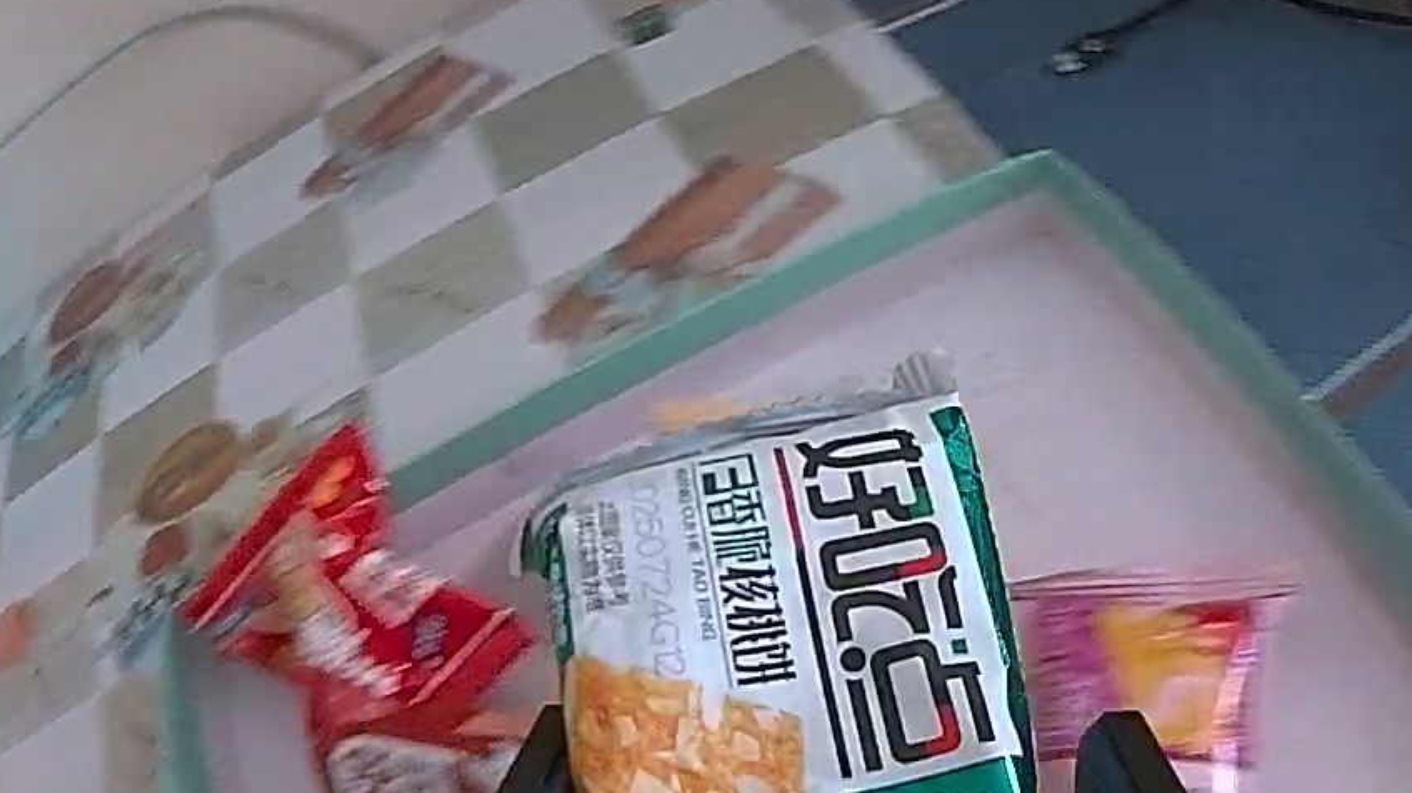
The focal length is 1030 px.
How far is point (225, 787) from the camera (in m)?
0.243
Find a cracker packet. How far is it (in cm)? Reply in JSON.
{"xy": [797, 722], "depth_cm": 10.4}
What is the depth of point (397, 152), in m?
0.402
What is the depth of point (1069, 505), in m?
0.251
